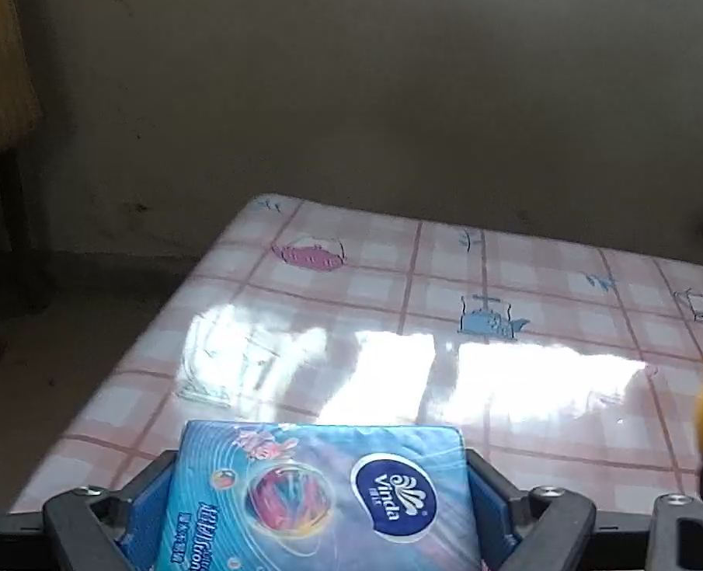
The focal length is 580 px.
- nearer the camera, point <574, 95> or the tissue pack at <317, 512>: tissue pack at <317, 512>
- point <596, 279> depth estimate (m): 0.548
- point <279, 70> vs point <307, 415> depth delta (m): 0.694
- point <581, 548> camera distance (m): 0.082
